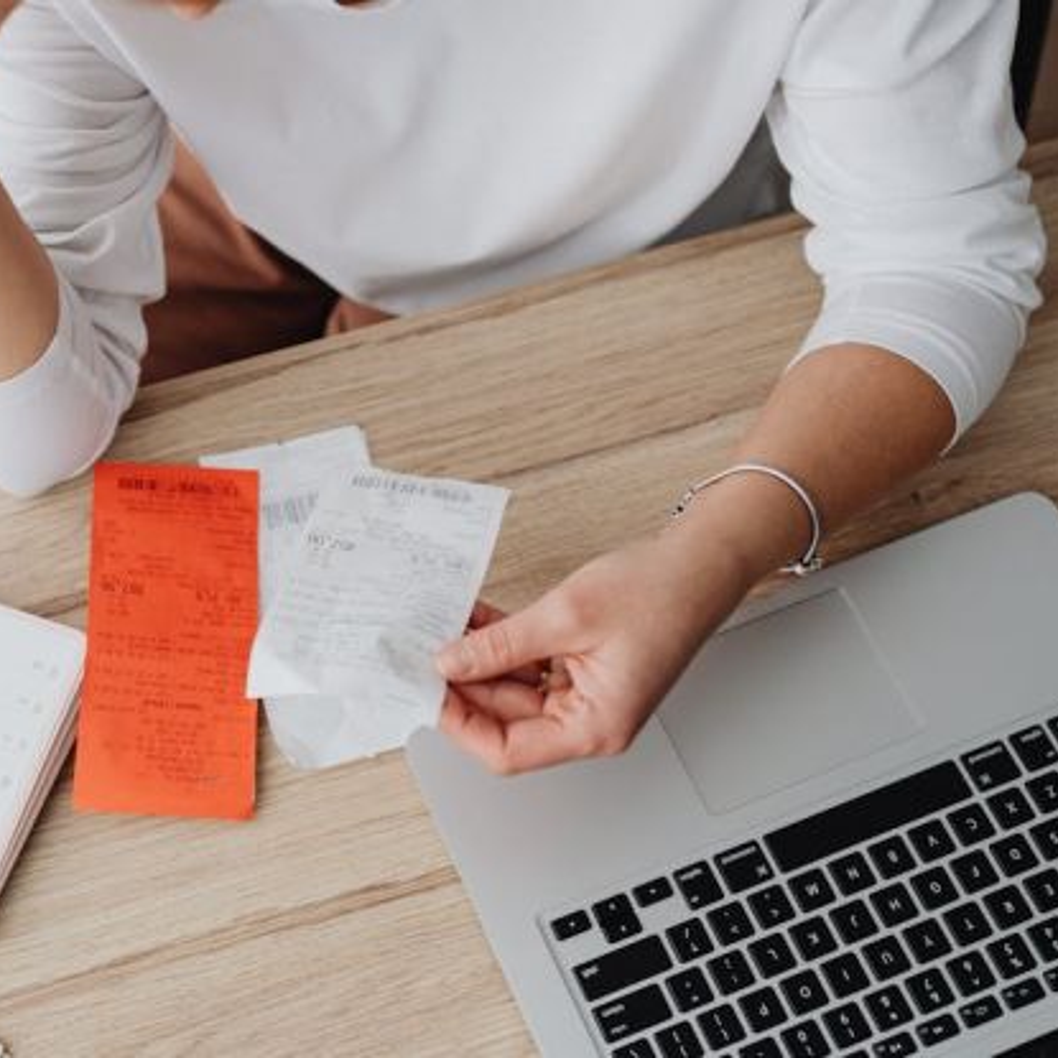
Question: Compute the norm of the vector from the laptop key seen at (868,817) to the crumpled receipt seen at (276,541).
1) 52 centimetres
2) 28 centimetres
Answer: 2

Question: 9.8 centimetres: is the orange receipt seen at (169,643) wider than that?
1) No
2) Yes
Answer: 1

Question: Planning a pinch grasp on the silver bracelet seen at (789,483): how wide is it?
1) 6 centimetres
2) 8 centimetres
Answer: 1

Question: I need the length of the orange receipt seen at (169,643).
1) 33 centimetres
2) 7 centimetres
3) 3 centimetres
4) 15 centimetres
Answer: 4

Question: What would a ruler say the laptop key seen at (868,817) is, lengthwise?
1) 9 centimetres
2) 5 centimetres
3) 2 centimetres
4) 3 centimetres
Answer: 1

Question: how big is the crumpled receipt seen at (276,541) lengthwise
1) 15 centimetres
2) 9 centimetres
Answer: 1

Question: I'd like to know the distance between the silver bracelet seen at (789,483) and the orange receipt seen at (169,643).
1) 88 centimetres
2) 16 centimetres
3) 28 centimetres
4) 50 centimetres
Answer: 3

